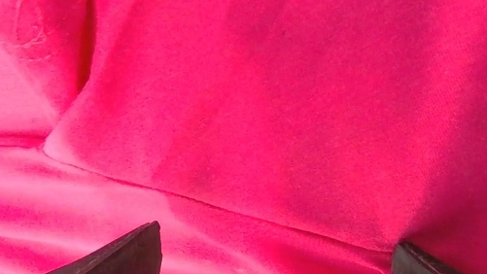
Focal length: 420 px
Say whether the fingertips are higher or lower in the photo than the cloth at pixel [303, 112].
lower
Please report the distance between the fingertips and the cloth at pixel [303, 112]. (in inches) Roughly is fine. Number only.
2
